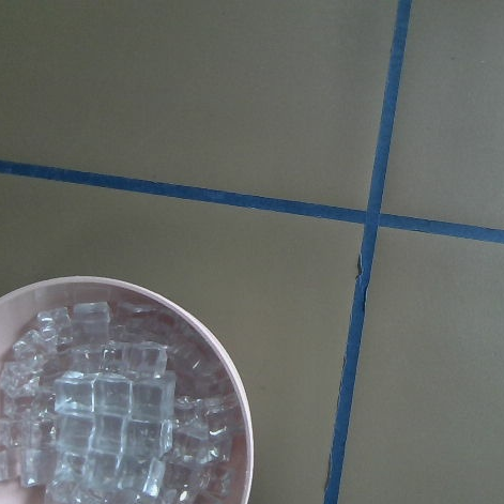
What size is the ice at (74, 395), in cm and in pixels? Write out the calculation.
Real span ≈ 2.5 cm
Edges: (74, 371), (74, 411)
Span in pixels = 411 − 371 = 40 px
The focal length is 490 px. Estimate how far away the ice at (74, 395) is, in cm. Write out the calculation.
Distance = focal length × real span / span in pixels = 490 × 2.5 / 40 = 30.6 cm
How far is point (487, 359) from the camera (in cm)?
37.2
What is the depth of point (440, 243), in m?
0.378
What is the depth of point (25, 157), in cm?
39.4
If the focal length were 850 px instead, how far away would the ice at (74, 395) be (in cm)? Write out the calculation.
Distance = focal length × real span / span in pixels = 850 × 2.5 / 40 = 53.1 cm
